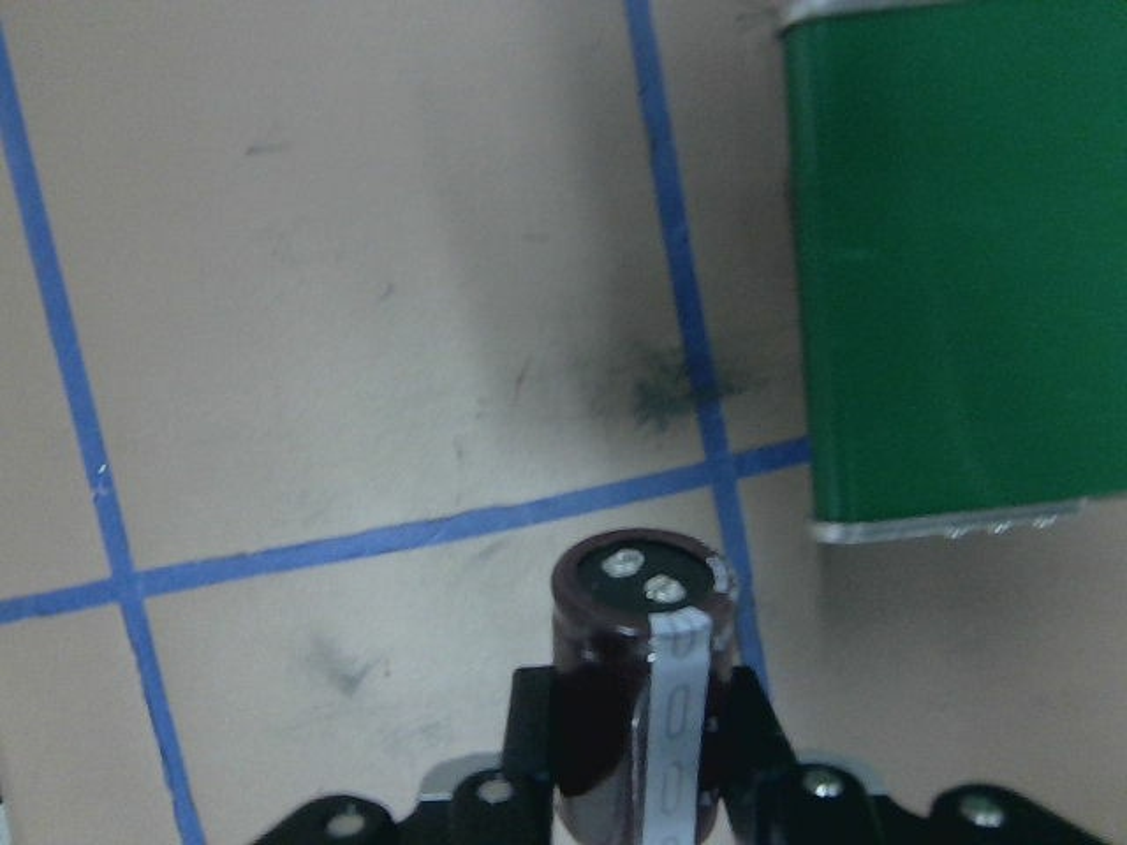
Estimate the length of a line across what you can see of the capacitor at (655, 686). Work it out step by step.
True size ~ 2.9 cm
Edge pixels: (555, 686), (728, 686)
Size in the image = 728 - 555 = 173 px
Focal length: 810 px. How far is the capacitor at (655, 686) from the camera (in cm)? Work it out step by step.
Depth = focal length * true size / size in the image = 810 * 2.9 / 173 = 13.6 cm
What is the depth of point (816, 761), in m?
0.12
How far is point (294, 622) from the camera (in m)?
0.33
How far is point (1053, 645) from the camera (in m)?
0.34
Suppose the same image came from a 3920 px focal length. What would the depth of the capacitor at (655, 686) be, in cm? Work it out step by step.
Depth = focal length * true size / size in the image = 3920 * 2.9 / 173 = 65.7 cm
